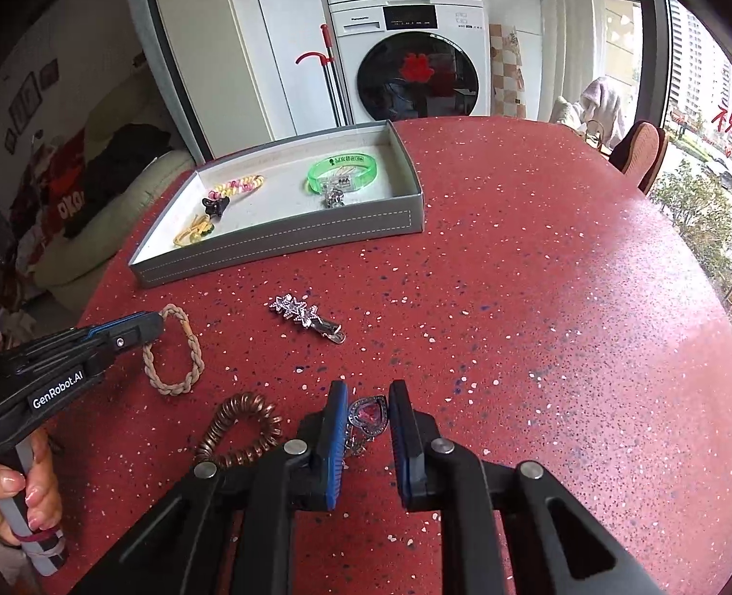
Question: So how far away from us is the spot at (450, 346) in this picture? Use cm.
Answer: 16.7 cm

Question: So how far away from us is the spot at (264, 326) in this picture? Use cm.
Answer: 19.8 cm

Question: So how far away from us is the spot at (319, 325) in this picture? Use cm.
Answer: 18.4 cm

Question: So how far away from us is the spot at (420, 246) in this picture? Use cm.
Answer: 22.5 cm

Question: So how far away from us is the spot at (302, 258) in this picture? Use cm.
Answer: 23.7 cm

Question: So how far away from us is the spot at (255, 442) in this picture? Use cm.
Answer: 14.0 cm

